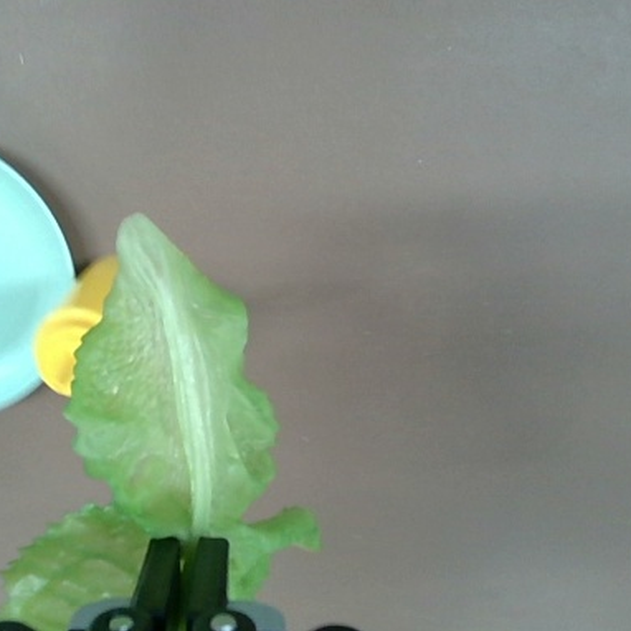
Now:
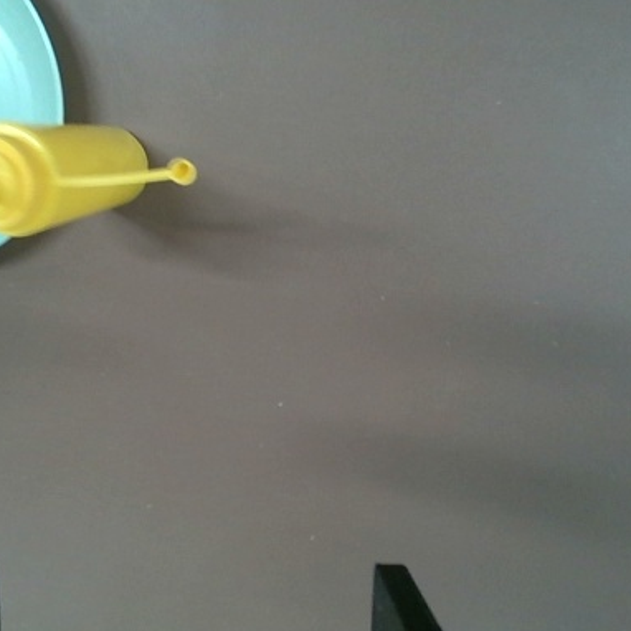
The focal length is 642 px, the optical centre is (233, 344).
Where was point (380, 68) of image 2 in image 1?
[320, 154]
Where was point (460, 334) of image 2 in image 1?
[435, 340]
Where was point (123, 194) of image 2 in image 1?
hidden
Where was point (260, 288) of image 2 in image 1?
[266, 350]
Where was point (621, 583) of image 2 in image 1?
[607, 491]
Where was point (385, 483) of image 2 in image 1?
[407, 471]
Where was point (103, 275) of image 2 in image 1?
hidden
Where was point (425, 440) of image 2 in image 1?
[429, 429]
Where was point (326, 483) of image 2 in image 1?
[359, 486]
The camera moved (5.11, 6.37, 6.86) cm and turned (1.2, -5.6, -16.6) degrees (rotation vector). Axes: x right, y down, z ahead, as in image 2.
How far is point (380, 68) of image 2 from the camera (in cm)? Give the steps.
Match in image 1: (320, 154)
Lens distortion: small
Without the rotation = (320, 154) rotated by (-1.2, 5.6, 16.6) degrees = (433, 207)
Disparity in y = 207 - 68 = 139 px
Pixels from centre = 207 - 344 = -137 px
Depth = (focal length · move down - pixels from centre · move ahead) / disparity = (642 · 6.37 - (-137) · 6.86) / 139 = (4089.54 - (-939.82)) / 139 = 5029.36 / 139 = 36.2 cm
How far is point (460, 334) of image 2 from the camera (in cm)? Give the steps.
Match in image 1: (435, 340)
Lens distortion: small
Without the rotation = (435, 340) rotated by (-1.2, 5.6, 16.6) degrees = (496, 423)
Disparity in y = 423 - 334 = 89 px
Pixels from centre = 423 - 344 = 79 px
Depth = (focal length · move down - pixels from centre · move ahead) / disparity = (642 · 6.37 - 79 · 6.86) / 89 = (4089.54 - 541.94) / 89 = 3547.6 / 89 = 39.9 cm
